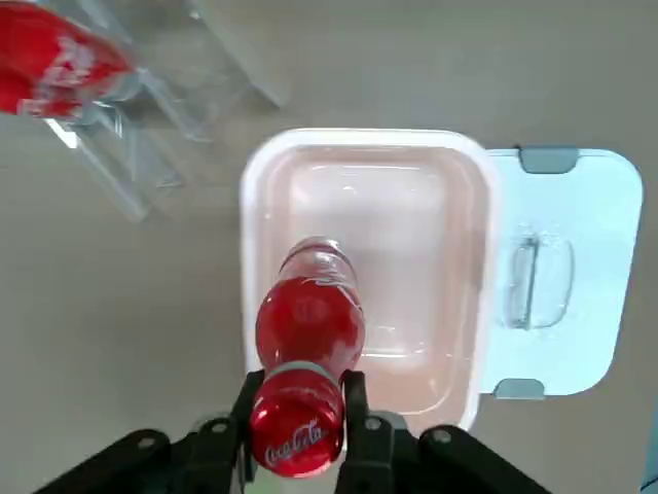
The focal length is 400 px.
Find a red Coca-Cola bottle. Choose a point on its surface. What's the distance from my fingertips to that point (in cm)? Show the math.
Where the fingertips would meet: at (308, 388), depth ≈ 15.6 cm
Red Coca-Cola bottle: at (309, 323), depth ≈ 17.0 cm
Forward = object depth - fingertip depth = 17.0 - 15.6 = 1.4 cm
Right of the fingertips ≈ 0.0 cm
Down from the fingertips ≈ -2.3 cm
Distance = √(forward² + right² + down²) = √(1.4² + 0.0² + (-2.3)²) = 2.7 cm
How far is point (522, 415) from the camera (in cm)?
55.5
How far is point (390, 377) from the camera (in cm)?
53.1
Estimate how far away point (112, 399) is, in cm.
58.9
